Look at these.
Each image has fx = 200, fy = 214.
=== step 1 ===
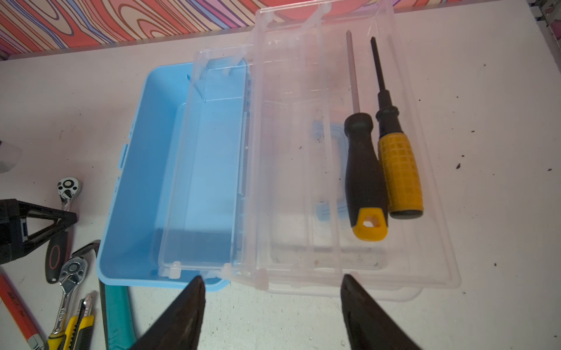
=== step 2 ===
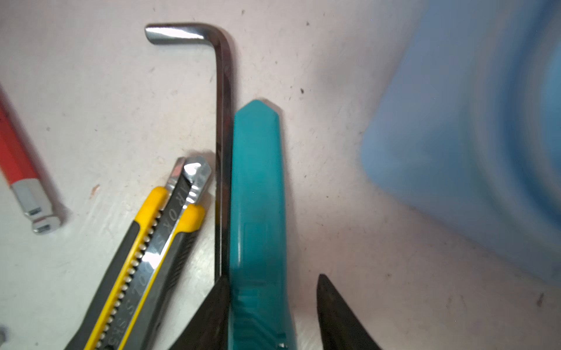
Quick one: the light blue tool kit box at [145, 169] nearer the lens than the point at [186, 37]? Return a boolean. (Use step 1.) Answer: True
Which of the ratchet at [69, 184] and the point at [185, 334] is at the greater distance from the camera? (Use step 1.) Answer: Probably the ratchet at [69, 184].
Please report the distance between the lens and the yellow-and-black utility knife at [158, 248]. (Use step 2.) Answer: That's 98 millimetres.
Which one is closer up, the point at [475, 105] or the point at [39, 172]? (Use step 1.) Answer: The point at [475, 105], by the look of it.
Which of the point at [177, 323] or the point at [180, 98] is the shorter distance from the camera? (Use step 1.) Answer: The point at [177, 323] is closest.
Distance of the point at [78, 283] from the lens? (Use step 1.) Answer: Roughly 272 millimetres.
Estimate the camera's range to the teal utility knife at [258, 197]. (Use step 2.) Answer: Somewhere near 97 millimetres.
